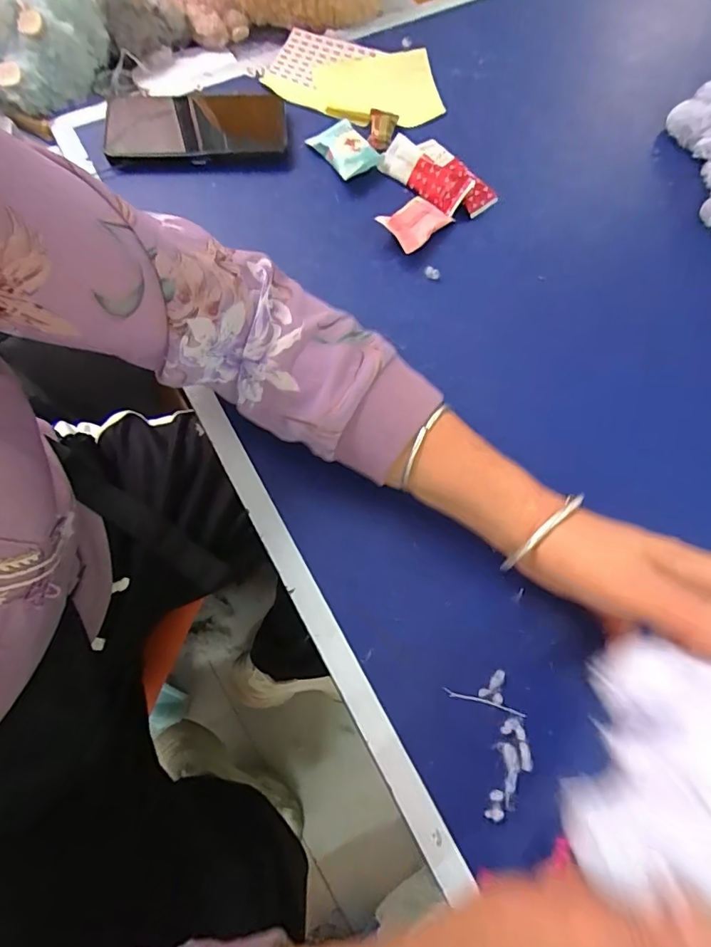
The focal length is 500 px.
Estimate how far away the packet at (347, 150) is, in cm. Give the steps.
Edges: (326, 129), (366, 173)
Physical size parallel to the image plane ≈ 5.4 cm
Size in pixels = √((366 − 326)² + (173 − 129)²) = 59 px
Distance = focal length × physical size ÷ size in pixels = 500 × 5.4 ÷ 59 = 45.8 cm
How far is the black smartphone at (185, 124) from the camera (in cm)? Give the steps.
Edges: (104, 132), (287, 125)
Physical size parallel to the image plane ≈ 17.4 cm
Size in pixels = √((287 − 104)² + (132 − 125)²) = 183 px
Distance = focal length × physical size ÷ size in pixels = 500 × 17.4 ÷ 183 = 47.5 cm
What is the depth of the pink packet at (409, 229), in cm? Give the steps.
Edges: (404, 254), (449, 216)
Physical size parallel to the image plane ≈ 5.1 cm
Size in pixels = √((449 − 404)² + (254 − 216)²) = 59 px
Distance = focal length × physical size ÷ size in pixels = 500 × 5.1 ÷ 59 = 43.2 cm
